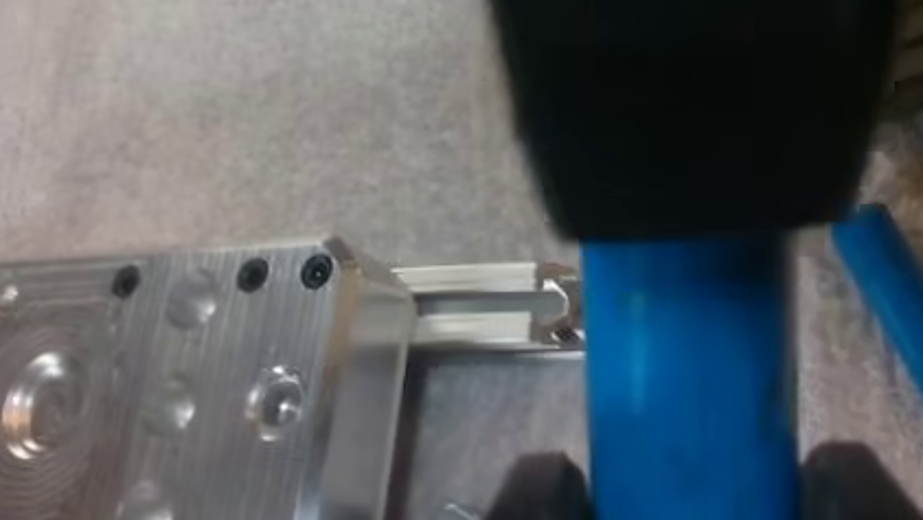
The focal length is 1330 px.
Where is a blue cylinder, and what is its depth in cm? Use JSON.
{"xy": [689, 323], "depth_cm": 9.1}
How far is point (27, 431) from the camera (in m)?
0.396
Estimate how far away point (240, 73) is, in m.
0.501
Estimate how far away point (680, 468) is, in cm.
9.1
